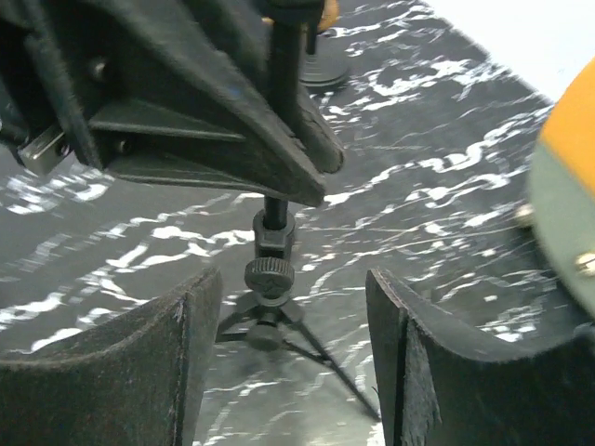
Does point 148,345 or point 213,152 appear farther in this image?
point 213,152

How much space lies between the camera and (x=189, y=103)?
12.7 centimetres

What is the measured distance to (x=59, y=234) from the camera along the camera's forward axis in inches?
14.02

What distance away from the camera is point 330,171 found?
154 mm

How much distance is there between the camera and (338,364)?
0.998ft

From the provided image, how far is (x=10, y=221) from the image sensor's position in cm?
36.1

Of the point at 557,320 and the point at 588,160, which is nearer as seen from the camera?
the point at 588,160

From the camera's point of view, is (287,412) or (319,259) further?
(319,259)

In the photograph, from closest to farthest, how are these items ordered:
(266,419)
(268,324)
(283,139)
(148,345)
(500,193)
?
(148,345) → (283,139) → (268,324) → (266,419) → (500,193)

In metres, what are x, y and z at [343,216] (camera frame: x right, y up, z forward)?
(0.045, 0.007, 0.388)

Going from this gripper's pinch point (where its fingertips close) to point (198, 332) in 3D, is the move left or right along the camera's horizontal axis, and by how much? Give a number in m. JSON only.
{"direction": "left", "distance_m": 0.028}

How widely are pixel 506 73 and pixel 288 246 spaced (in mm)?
527

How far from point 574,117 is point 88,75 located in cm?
32.8

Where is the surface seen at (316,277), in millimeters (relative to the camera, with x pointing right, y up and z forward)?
(17, -47, 347)

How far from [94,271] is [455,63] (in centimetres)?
52.5

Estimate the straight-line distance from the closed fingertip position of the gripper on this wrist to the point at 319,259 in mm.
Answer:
210

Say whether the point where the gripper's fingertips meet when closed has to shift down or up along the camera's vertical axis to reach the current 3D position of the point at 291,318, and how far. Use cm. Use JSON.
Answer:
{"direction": "down", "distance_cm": 3.8}

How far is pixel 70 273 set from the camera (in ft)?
1.10

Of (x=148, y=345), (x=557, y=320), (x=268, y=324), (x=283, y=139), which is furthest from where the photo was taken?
(x=557, y=320)

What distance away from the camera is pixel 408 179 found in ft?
1.39

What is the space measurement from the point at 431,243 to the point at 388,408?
291mm

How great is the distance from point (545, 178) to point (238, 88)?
12.37 inches

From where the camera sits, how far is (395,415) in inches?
3.83

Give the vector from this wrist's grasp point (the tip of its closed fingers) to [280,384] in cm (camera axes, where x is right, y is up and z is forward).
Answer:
(-1.1, -9.9, 14.4)

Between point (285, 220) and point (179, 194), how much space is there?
23.6 centimetres

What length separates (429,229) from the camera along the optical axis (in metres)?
0.39

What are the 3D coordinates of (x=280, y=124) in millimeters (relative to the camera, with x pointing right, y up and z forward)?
(-5, 31, 129)
